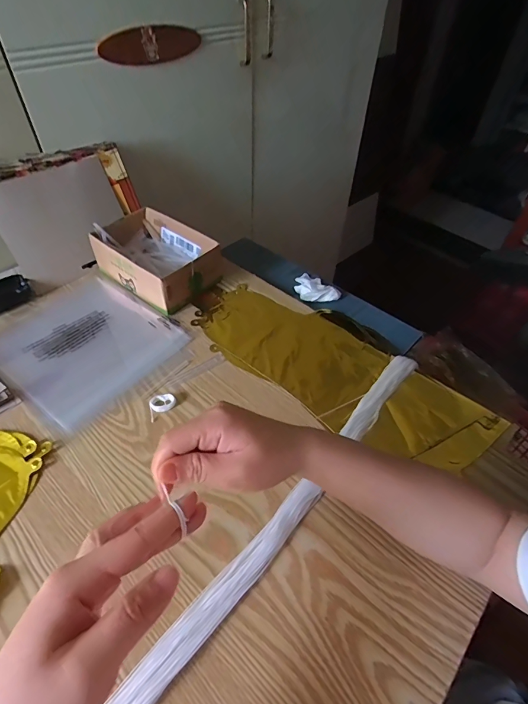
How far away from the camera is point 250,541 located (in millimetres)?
378

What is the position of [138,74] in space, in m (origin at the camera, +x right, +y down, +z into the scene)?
(-0.277, -0.614, 0.844)

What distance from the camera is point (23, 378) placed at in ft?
1.65

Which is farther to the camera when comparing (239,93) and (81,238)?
(239,93)

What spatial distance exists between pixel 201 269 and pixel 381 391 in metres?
0.33

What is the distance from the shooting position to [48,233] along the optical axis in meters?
0.63

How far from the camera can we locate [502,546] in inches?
12.75

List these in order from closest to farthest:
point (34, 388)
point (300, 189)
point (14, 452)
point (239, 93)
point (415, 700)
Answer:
point (415, 700) → point (14, 452) → point (34, 388) → point (239, 93) → point (300, 189)

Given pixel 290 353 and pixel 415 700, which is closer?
pixel 415 700

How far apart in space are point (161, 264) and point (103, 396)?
263 millimetres

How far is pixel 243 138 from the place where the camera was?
93.1 cm

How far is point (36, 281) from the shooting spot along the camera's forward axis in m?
0.62

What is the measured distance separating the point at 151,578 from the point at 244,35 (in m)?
0.94

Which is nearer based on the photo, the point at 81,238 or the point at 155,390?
the point at 155,390

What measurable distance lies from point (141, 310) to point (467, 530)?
19.95 inches

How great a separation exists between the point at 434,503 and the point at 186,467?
20.2 cm

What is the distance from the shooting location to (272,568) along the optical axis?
0.36 meters

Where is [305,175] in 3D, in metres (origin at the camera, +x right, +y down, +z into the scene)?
(0.191, -0.820, 1.771)

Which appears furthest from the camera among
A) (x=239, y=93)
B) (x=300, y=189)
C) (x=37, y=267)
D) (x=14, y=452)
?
(x=300, y=189)

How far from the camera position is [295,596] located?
0.35m

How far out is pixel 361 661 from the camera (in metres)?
0.32

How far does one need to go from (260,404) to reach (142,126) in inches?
31.66

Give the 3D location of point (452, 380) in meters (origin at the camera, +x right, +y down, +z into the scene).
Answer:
(0.445, 0.066, 0.900)
